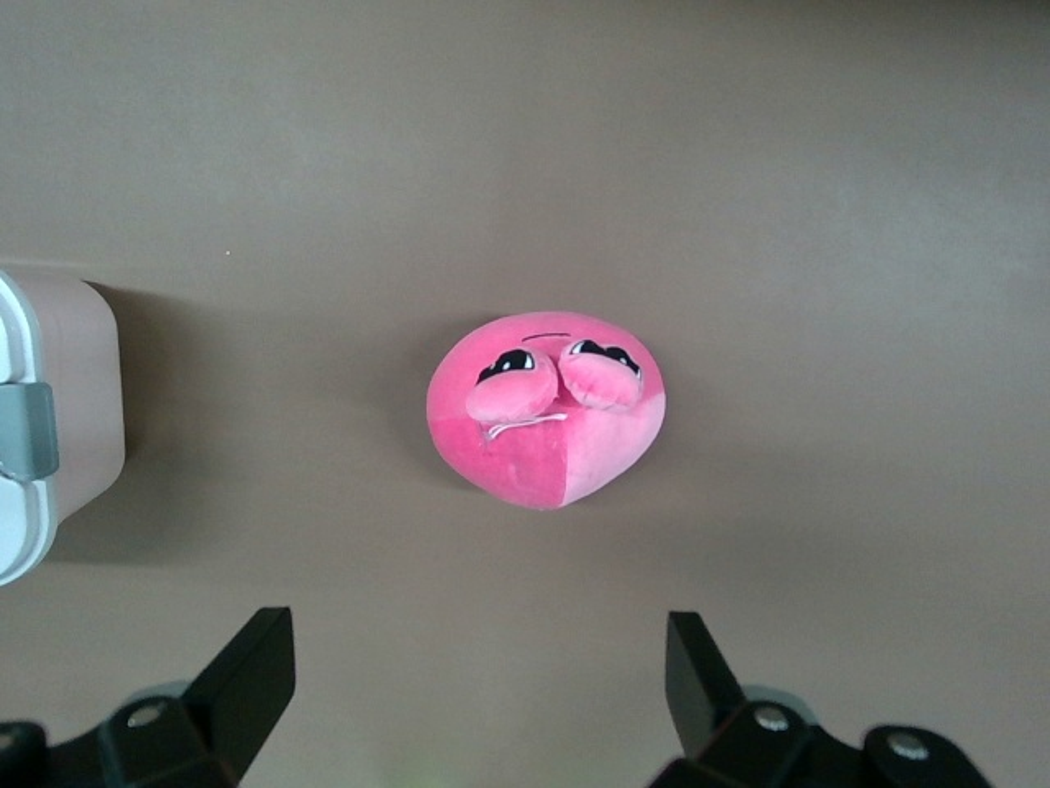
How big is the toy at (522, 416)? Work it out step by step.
Physical span ~ 17.5 cm
Edge pixels: (444, 456), (648, 354)
Span in the image = sqrt((648 - 444)**2 + (456 - 354)**2) = 228 px
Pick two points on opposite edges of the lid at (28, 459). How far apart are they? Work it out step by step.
Physical span ~ 18.6 cm
Edge pixels: (28, 302), (28, 570)
Span in the image = 570 - 302 = 268 px
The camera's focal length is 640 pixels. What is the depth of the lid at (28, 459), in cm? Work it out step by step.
Depth = focal length * physical span / span in the image = 640 * 18.6 / 268 = 44.4 cm
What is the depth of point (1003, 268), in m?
0.56
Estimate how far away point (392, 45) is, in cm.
51.7
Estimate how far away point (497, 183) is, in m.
0.54
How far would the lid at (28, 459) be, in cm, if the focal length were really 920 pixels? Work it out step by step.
Depth = focal length * physical span / span in the image = 920 * 18.6 / 268 = 63.9 cm
